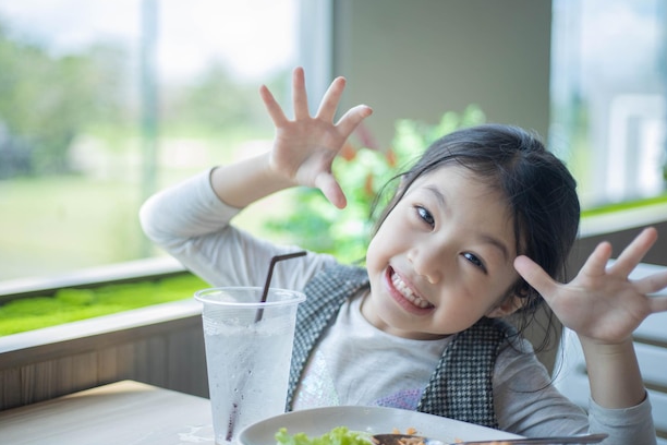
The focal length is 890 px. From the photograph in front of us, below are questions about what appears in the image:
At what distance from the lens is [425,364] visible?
139cm

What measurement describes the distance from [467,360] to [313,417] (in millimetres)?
329

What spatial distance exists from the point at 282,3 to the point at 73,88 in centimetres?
94

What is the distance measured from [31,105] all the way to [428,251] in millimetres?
2012

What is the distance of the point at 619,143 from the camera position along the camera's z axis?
617 cm

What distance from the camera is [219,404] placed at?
113 centimetres

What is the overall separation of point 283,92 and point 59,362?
2315 millimetres

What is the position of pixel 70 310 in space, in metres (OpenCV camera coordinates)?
(-0.54, 0.18, 1.83)

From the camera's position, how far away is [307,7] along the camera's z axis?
11.5 feet

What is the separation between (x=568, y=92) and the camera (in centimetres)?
562

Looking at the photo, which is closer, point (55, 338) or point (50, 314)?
point (55, 338)

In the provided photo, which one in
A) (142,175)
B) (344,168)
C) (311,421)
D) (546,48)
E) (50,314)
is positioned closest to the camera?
(311,421)

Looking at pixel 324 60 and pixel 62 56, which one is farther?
pixel 324 60

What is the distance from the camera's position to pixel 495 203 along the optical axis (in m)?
1.27

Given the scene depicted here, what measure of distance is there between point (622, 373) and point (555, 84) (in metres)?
4.55

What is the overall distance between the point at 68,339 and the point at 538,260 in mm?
741

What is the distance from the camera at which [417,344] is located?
4.57ft

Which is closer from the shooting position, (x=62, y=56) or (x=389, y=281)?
(x=389, y=281)

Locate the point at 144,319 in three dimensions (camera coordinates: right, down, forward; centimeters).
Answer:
(-33, 17, 156)

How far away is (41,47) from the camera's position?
2.86m

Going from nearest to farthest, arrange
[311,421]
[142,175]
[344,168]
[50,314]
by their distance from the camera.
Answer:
[311,421]
[50,314]
[344,168]
[142,175]

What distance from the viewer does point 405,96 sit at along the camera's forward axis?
3.66 m

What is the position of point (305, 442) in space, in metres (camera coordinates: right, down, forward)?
(-0.03, 0.24, 0.98)
